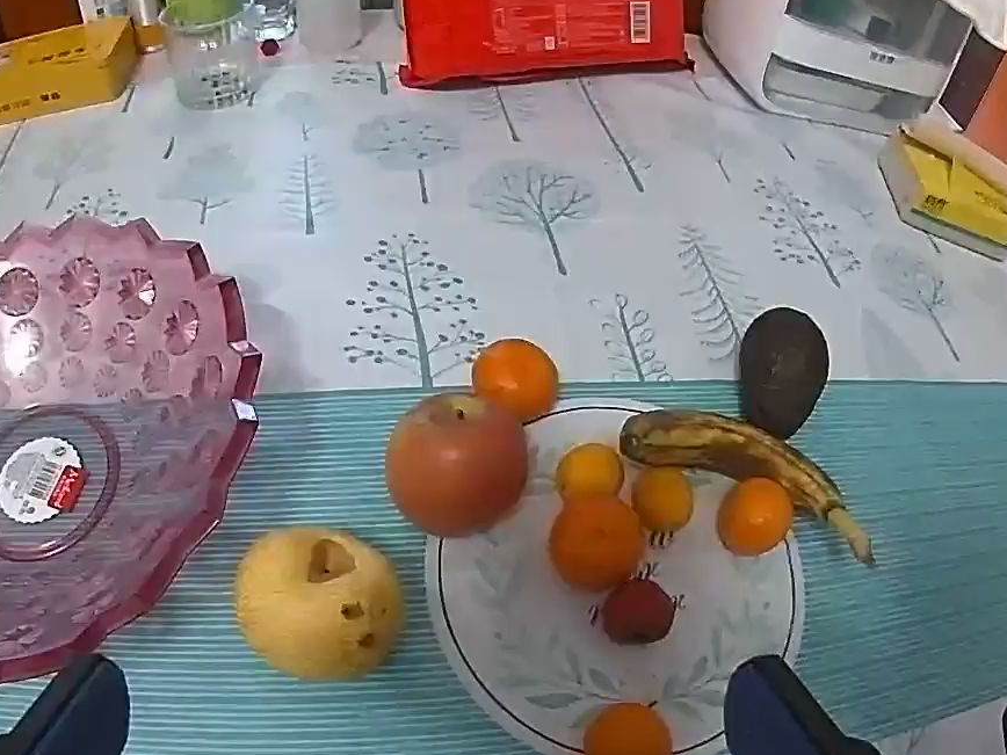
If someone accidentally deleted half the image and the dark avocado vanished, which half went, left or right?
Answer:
Right.
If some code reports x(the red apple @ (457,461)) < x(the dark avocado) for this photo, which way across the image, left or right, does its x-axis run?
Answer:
Right.
